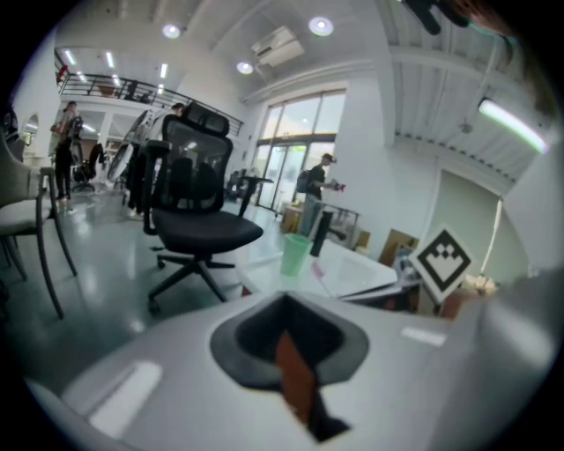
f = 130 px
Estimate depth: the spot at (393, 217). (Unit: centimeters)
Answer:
215.9 centimeters
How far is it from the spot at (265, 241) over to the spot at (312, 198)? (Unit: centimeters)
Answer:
99.3 centimeters
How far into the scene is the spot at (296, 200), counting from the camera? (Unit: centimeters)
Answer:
369.0 centimeters
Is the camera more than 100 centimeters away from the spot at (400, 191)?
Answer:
yes
